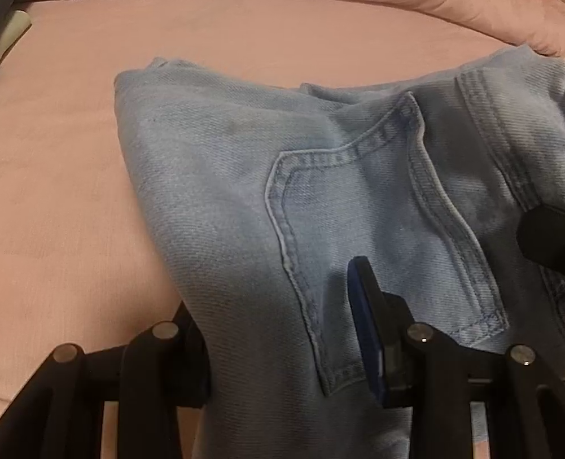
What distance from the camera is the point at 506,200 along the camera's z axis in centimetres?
10.5

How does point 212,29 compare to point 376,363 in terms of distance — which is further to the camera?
point 212,29

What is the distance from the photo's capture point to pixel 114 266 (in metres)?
0.174

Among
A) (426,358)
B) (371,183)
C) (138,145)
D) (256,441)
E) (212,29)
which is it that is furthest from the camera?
(212,29)

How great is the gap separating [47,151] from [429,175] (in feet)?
0.780

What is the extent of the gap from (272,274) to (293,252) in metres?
0.013

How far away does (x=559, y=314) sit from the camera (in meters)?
0.098

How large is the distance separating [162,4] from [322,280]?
351 mm

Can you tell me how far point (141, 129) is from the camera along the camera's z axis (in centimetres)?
11.2

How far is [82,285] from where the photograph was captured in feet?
0.541

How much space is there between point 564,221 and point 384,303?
0.061 meters

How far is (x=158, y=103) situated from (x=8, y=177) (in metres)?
0.162

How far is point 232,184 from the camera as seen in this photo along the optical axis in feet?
0.380

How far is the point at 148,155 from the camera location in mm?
109

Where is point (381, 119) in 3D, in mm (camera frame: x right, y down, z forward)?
(42, -45, 135)

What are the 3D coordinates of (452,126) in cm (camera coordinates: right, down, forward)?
(6.6, -3.8, 11.7)

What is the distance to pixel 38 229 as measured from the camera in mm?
173

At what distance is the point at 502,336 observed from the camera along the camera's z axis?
0.109 m

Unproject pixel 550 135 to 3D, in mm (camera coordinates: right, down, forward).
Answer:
(91, -29, 88)

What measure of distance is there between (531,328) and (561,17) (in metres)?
0.738

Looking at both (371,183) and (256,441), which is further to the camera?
(371,183)

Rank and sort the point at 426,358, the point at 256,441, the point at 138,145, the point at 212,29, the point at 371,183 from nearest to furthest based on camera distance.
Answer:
the point at 426,358 → the point at 256,441 → the point at 138,145 → the point at 371,183 → the point at 212,29
